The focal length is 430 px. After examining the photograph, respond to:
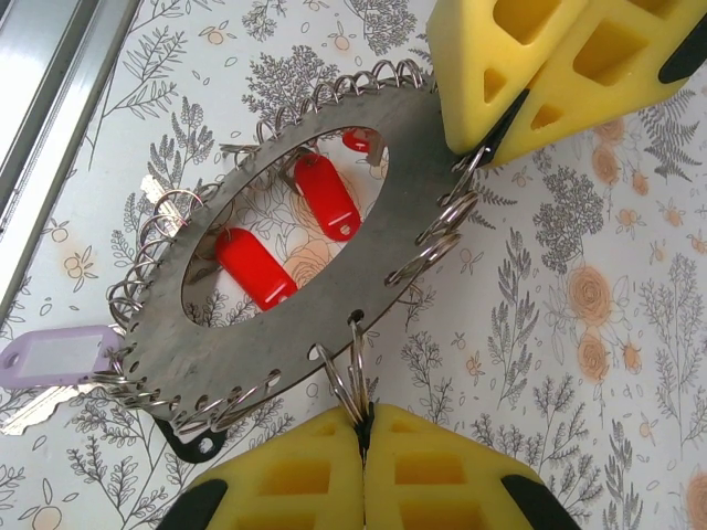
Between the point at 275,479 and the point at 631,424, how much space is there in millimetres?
300

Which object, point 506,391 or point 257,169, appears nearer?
point 257,169

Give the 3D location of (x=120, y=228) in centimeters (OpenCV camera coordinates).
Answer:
(-10.2, -1.6, 18.6)

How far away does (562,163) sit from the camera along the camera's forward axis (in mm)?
307

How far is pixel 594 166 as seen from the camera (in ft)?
1.052

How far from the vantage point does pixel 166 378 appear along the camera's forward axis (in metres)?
0.119

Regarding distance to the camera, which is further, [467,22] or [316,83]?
[316,83]

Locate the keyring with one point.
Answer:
[381, 183]

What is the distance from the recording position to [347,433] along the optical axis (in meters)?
0.078

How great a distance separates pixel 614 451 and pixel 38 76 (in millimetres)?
377

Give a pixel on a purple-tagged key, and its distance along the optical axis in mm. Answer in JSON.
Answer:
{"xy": [56, 354], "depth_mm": 164}

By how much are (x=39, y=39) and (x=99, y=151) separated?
0.056 m

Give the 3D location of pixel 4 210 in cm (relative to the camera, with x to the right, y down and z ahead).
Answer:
(-14.2, -2.2, 17.2)

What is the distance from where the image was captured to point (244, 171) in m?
0.199

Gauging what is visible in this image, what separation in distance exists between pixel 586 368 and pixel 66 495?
0.285 metres

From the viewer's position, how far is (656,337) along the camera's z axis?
0.312 m

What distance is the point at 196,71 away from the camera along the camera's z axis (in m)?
0.212

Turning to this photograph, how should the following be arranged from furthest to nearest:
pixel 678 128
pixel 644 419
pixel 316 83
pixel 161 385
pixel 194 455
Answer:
pixel 678 128, pixel 644 419, pixel 316 83, pixel 194 455, pixel 161 385

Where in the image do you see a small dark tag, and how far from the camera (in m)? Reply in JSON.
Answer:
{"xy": [193, 444], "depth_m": 0.180}

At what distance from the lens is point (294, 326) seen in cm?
10.0
